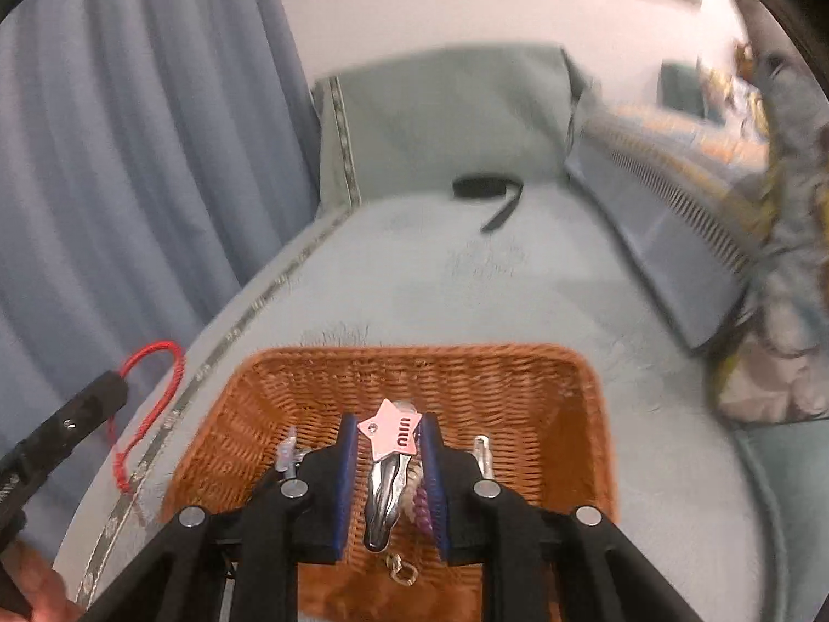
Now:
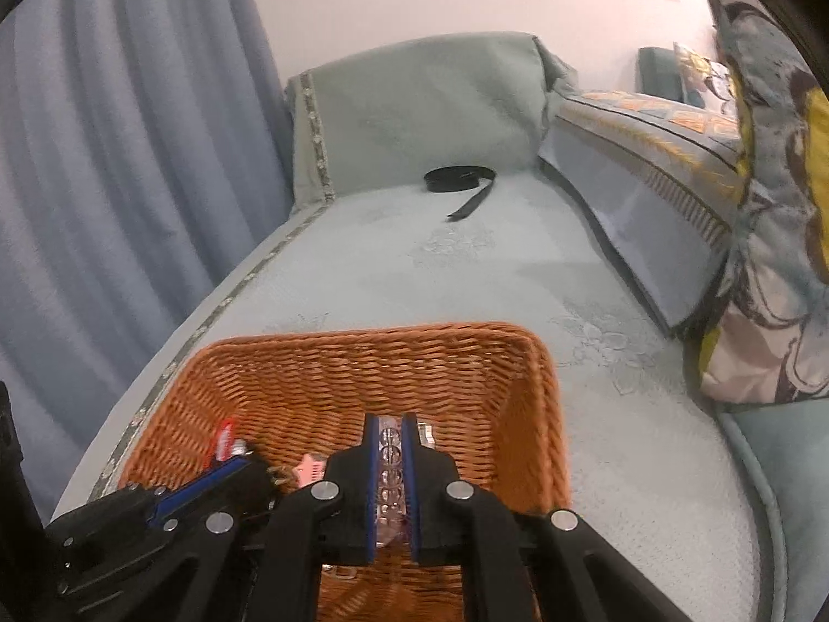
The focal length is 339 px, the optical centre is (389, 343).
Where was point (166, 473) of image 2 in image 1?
[217, 481]
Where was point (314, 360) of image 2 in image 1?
[372, 373]
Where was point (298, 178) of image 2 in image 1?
[324, 180]
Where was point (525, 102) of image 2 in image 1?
[551, 114]
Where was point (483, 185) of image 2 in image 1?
[511, 195]
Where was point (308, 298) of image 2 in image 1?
[346, 305]
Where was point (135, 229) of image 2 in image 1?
[162, 227]
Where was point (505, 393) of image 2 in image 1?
[553, 409]
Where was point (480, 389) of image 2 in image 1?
[529, 405]
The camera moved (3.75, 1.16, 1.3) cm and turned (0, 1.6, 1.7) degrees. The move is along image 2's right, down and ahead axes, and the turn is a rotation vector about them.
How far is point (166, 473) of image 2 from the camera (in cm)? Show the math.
In image 1: (217, 481)
Lens distortion: too large to triangulate
Depth by eye ≈ 21.6 cm
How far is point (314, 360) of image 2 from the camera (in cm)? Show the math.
In image 1: (372, 373)
Lens distortion: small
Corrected for the turn = (372, 373) rotated by (0, -1.6, -1.7) degrees = (363, 374)
Disparity in x = 363 − 314 = 49 px
Pixels from centre = 363 − 389 = -26 px
Depth = (focal length × move right − pixels from centre × move ahead) ÷ disparity = (339 × 3.75 − (-26) × 1.3) ÷ 49 = (1271.25 − (-33.8)) ÷ 49 = 1305.05 ÷ 49 = 26.6 cm
